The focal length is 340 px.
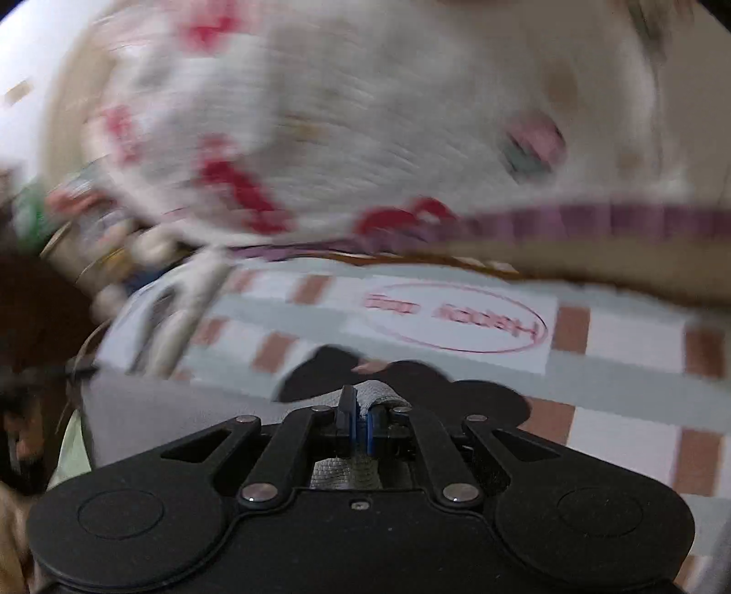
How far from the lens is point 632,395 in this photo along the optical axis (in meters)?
0.274

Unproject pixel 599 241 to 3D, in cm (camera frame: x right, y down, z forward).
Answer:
(27.6, -8.7, 31.0)

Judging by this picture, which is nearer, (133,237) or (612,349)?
(612,349)

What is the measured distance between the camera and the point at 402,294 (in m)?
0.498

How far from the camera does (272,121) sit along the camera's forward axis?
40.4cm

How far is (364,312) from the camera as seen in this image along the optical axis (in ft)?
1.671

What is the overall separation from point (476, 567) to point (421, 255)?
0.499 m

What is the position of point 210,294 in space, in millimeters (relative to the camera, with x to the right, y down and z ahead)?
(-335, -51, 711)

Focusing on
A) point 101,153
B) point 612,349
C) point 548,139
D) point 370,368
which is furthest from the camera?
point 101,153

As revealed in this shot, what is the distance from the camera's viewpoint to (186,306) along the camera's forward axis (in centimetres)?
66.5

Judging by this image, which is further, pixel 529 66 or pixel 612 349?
pixel 612 349

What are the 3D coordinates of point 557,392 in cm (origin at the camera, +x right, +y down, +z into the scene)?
(21.9, 8.4, 32.2)

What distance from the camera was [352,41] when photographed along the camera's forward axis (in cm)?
26.4

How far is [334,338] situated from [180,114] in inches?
19.61

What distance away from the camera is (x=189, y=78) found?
15.78 inches

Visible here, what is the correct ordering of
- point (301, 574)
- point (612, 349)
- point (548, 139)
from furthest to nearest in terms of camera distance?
1. point (612, 349)
2. point (548, 139)
3. point (301, 574)

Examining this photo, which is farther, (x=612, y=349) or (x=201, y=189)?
(x=201, y=189)

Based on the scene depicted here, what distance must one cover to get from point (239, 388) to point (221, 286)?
12.18 inches

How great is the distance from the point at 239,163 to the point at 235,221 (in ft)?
0.666

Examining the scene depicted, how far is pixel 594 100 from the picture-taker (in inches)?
7.73

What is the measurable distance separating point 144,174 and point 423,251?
76.8 cm

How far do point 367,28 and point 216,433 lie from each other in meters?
0.362

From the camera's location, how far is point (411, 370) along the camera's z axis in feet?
1.377
